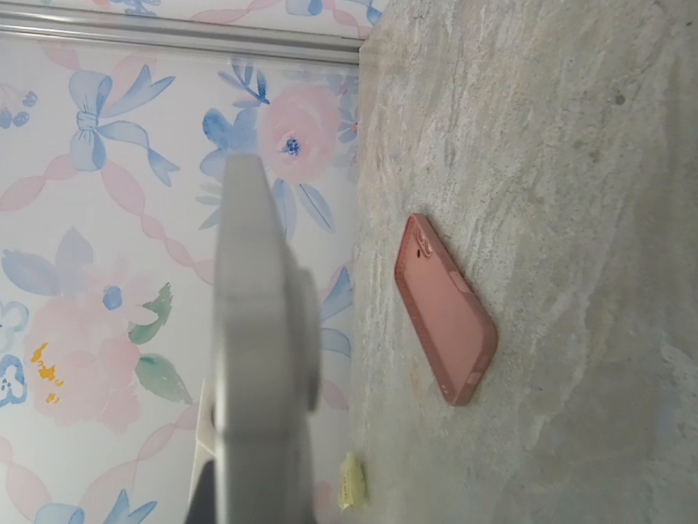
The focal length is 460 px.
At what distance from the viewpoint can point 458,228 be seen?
15.21 inches

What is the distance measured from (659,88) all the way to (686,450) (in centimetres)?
13.9

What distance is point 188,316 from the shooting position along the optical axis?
615 millimetres

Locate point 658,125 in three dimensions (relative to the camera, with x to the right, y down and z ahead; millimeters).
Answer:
(130, -57, 229)

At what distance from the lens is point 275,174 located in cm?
67.1

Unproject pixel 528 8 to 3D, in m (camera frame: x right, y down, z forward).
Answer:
(0.110, -0.152, 0.313)

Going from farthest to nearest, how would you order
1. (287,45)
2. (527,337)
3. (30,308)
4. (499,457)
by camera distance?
(287,45), (30,308), (499,457), (527,337)

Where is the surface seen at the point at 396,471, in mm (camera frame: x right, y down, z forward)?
(39, 188, 478)

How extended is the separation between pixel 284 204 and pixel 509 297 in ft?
1.360

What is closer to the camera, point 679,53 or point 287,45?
point 679,53

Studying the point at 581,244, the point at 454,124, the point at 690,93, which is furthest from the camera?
the point at 454,124

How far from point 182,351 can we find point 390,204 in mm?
334

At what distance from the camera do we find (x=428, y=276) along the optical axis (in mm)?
426

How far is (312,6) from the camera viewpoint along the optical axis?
0.595m

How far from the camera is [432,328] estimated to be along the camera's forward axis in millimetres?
416

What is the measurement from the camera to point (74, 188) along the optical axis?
57.7 cm

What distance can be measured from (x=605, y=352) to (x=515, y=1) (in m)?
0.214

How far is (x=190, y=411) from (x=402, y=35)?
51.0 cm

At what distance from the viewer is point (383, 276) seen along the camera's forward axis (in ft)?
1.750

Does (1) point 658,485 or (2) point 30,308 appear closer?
(1) point 658,485

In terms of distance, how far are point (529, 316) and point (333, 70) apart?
520 millimetres

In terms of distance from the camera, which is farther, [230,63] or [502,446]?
[230,63]

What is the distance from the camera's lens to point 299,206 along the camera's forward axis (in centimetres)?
67.8
